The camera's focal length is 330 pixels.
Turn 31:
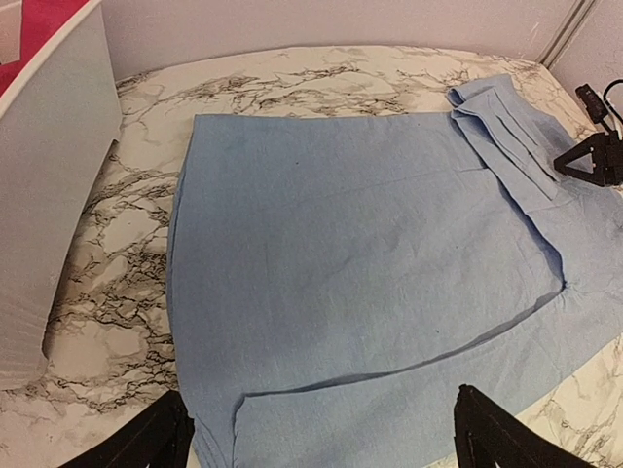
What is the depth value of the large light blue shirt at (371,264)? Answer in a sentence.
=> The large light blue shirt at (371,264) sits about 28.3cm away.
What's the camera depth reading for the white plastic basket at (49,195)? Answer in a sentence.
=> That's 18.9cm.
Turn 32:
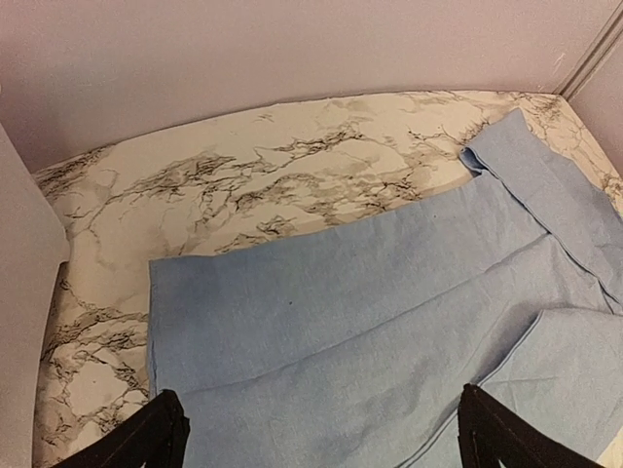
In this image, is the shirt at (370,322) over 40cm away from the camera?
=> no
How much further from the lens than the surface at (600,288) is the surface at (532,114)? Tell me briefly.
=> Approximately 13.3cm.
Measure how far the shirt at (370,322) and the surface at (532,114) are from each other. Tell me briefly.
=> About 46.9cm, straight-line.
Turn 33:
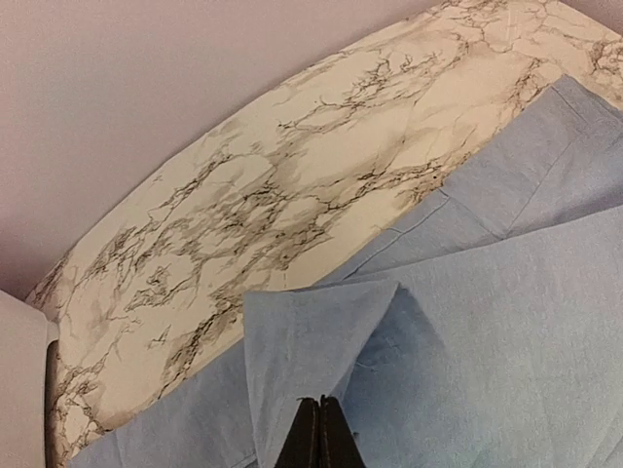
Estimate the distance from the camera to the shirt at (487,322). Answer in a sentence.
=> Its depth is about 17.6cm.
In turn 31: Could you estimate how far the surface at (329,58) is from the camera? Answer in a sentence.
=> It's about 42.0cm away.
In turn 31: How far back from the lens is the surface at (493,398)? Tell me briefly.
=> Looks like 24.3cm.
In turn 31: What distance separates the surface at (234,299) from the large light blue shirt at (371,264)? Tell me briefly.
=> Looks like 12.0cm.
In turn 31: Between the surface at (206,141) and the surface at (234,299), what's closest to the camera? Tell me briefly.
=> Should be the surface at (234,299).
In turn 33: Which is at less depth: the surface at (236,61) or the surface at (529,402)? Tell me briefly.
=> Closer: the surface at (529,402)
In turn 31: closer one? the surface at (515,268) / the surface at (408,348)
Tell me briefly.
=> Looks like the surface at (408,348).
